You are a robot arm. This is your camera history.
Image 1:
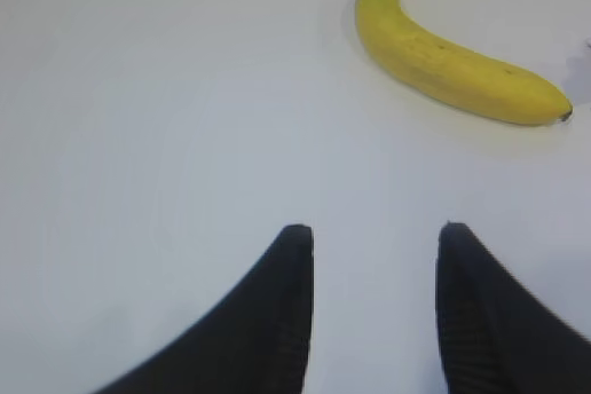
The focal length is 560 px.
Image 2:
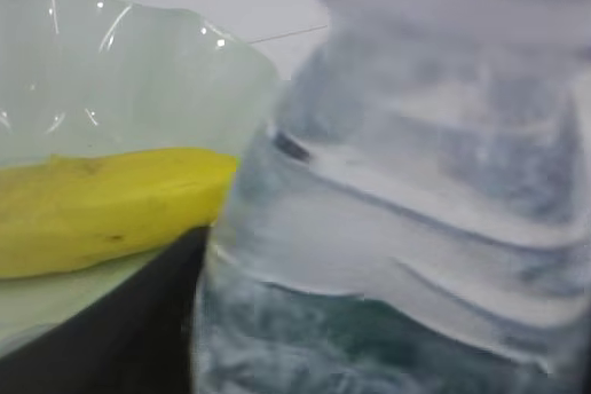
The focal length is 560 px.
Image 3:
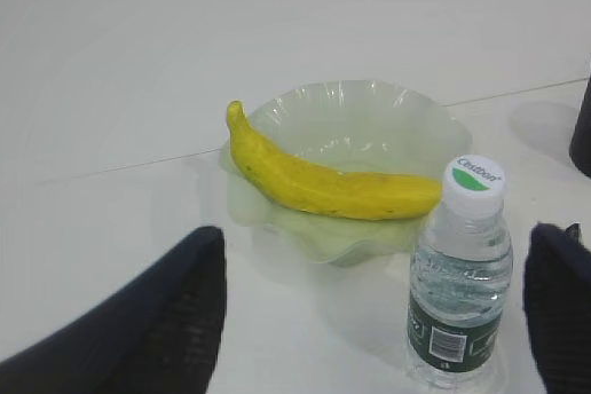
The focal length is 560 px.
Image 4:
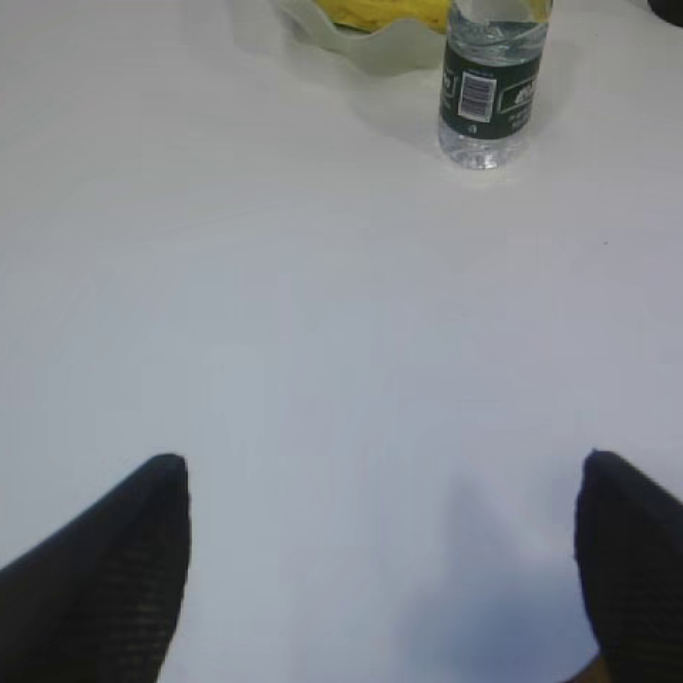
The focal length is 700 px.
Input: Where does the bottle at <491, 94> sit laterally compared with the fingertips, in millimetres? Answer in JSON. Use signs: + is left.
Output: {"left_mm": -68}
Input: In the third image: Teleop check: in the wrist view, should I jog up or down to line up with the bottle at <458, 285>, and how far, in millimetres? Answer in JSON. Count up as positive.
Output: {"up_mm": -127}
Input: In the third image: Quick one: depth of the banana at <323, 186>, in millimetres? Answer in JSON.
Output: {"value_mm": 480}
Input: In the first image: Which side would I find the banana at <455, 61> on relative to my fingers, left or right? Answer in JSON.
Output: {"value": "right"}
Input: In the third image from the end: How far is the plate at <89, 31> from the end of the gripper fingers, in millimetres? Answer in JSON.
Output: {"value_mm": 219}
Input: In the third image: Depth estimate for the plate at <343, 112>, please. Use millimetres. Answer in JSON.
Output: {"value_mm": 558}
